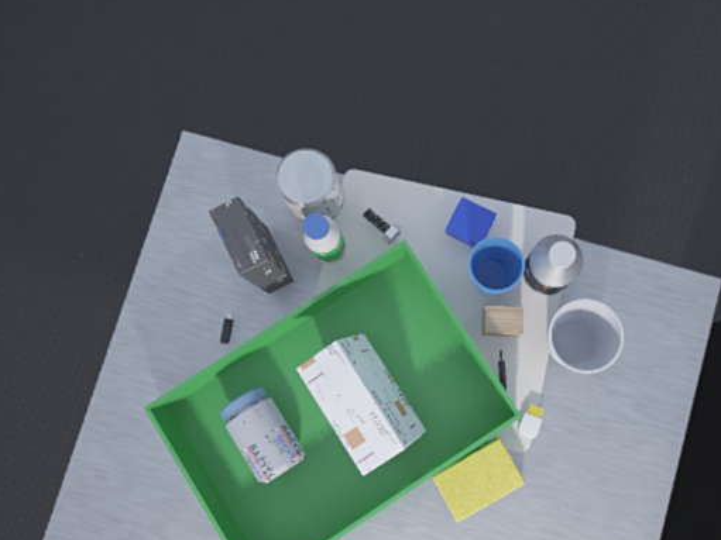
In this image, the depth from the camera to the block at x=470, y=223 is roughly 102 cm.
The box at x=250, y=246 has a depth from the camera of 90 cm.
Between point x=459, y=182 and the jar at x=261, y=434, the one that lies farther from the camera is point x=459, y=182.
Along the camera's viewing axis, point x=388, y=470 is 101 cm out.
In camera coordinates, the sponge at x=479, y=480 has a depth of 97 cm.
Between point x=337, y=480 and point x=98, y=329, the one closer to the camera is point x=337, y=480.
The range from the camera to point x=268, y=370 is 104 cm.
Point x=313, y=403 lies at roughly 103 cm from the camera.
